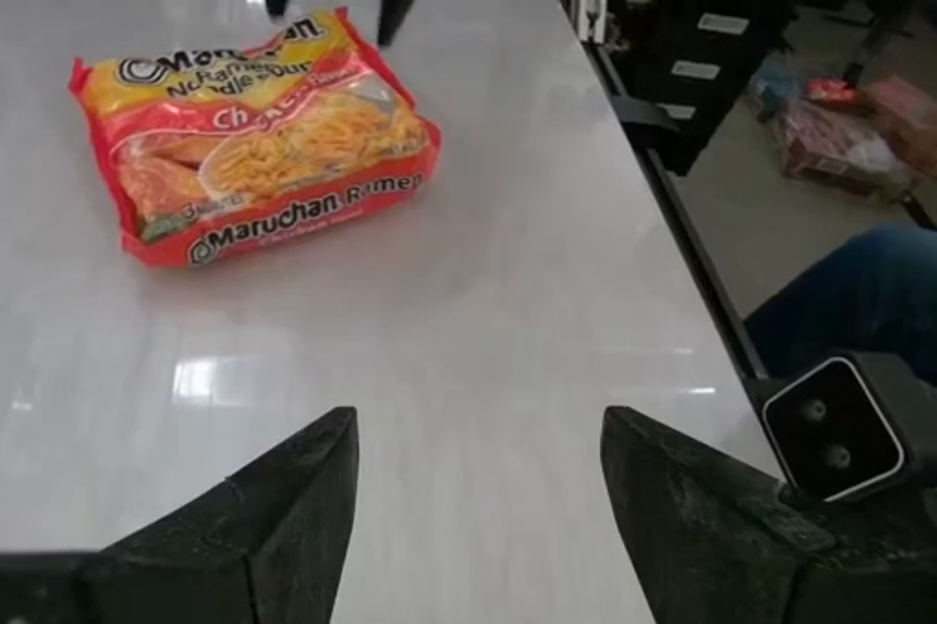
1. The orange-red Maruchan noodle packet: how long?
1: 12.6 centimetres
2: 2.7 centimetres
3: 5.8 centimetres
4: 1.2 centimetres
1
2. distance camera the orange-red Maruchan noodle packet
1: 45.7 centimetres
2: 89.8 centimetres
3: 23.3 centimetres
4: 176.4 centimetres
3
